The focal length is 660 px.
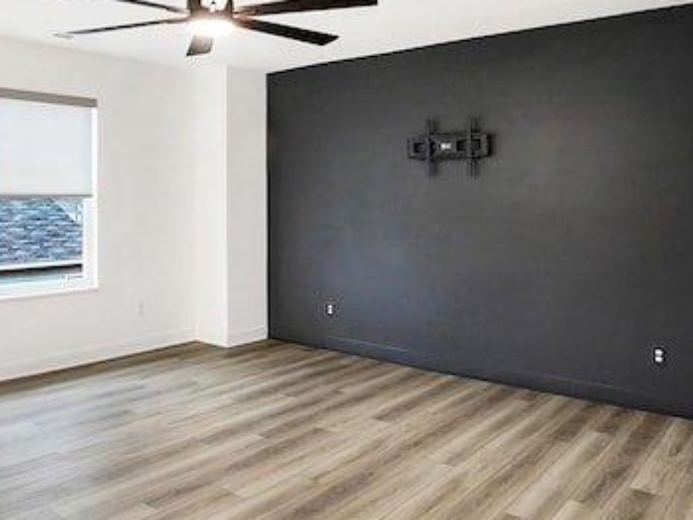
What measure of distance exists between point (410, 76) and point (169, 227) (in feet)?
8.64

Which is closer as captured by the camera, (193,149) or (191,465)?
(191,465)

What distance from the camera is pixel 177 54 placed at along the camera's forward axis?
546cm

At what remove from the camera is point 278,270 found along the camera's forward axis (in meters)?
6.53

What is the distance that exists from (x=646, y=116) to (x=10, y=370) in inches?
197

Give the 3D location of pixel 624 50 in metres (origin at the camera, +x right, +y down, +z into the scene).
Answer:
(1.86, -1.42, 4.50)

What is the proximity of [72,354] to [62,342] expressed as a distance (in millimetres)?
140

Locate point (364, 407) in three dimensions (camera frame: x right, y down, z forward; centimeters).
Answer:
(11, 100, 456)

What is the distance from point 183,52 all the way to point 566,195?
326 centimetres

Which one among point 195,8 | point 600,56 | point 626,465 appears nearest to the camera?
point 195,8

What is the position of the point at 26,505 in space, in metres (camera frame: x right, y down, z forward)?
(-1.47, 1.12, 2.98)

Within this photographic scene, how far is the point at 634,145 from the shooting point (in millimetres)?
4507

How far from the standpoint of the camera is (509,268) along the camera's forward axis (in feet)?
16.7

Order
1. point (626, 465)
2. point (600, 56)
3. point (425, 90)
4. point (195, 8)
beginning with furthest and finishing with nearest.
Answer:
point (425, 90) → point (600, 56) → point (626, 465) → point (195, 8)

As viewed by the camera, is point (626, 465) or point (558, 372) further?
point (558, 372)

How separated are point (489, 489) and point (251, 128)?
416 cm

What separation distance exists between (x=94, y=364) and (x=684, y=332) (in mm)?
4478

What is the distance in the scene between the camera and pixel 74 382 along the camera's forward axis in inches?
196

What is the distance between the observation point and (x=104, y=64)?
5.49m

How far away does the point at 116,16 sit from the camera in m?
4.31

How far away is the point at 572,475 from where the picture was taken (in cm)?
353

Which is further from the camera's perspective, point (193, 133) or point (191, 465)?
point (193, 133)

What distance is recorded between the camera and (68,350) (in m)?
5.44
